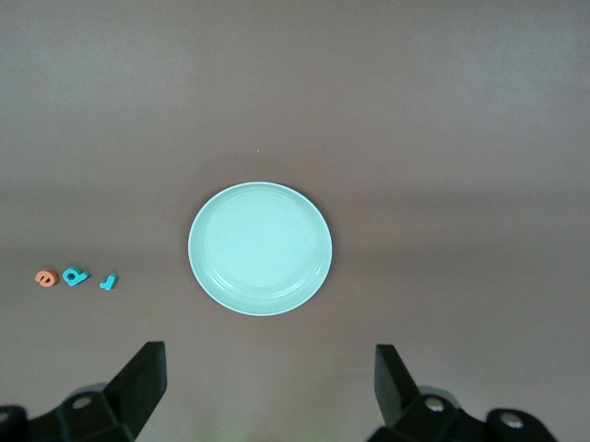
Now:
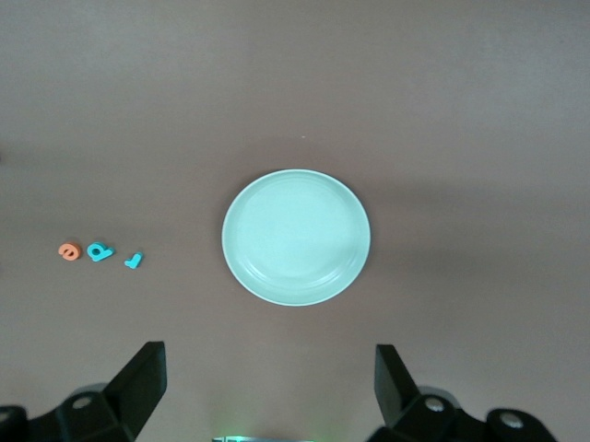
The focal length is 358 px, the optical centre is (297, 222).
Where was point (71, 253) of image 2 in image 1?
[47, 280]
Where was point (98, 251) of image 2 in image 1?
[73, 276]
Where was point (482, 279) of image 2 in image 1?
[450, 275]
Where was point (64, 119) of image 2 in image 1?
[31, 152]
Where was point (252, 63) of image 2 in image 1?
[201, 85]
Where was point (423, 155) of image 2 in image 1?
[376, 158]
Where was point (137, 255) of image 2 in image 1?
[111, 277]
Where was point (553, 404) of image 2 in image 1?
[540, 397]
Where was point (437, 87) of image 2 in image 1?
[381, 92]
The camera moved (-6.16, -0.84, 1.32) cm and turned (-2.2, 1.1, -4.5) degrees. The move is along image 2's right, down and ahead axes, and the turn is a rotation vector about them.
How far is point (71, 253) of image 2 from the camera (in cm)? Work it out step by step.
Same point in image 1: (47, 280)
Lens distortion: small
Corrected for the turn = (47, 280) rotated by (2.2, -1.1, 4.5) degrees = (34, 246)
Parallax in x = 34 − 71 = -37 px
Pixels from centre = 34 − 297 = -263 px
Depth = (focal length × move right − pixels from centre × move ahead) ÷ parallax = (358 × (-6.16) − (-263) × 1.32) ÷ (-37) = (-2205.28 − (-347.16)) ÷ (-37) = -1858.12 ÷ (-37) = 50.2 cm
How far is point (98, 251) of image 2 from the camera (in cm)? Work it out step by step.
Same point in image 1: (73, 276)
Lens distortion: small
Corrected for the turn = (73, 276) rotated by (2.2, -1.1, 4.5) degrees = (61, 244)
Parallax in x = 61 − 98 = -37 px
Pixels from centre = 61 − 297 = -236 px
Depth = (focal length × move right − pixels from centre × move ahead) ÷ parallax = (358 × (-6.16) − (-236) × 1.32) ÷ (-37) = (-2205.28 − (-311.52)) ÷ (-37) = -1893.76 ÷ (-37) = 51.2 cm
